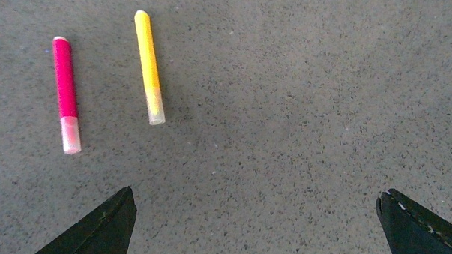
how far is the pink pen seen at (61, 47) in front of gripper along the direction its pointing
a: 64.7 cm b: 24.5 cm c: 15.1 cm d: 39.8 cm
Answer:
b
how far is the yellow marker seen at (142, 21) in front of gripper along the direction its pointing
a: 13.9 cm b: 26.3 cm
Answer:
b
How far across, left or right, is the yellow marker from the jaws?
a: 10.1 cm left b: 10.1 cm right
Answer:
a
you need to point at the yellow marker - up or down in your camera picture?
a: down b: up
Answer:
b
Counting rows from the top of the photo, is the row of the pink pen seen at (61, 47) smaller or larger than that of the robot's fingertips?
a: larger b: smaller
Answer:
b
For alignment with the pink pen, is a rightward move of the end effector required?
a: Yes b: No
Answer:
b
